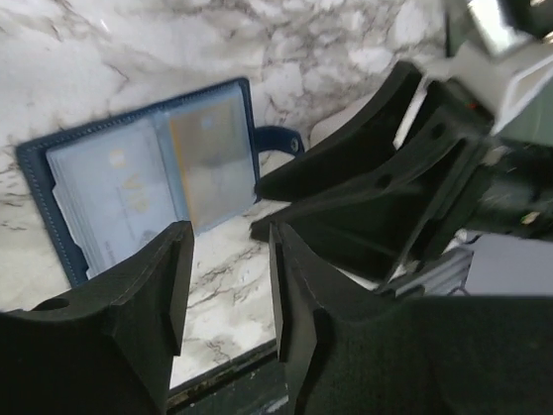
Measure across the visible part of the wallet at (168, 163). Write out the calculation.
Physical size ≈ 15.4 cm
Edge pixels: (43, 217), (253, 127)
Size in pixels = √((253 - 43)² + (217 - 127)²) = 228 px
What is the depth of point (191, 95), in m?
0.258
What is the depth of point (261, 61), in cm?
29.2
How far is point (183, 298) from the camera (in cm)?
12.8
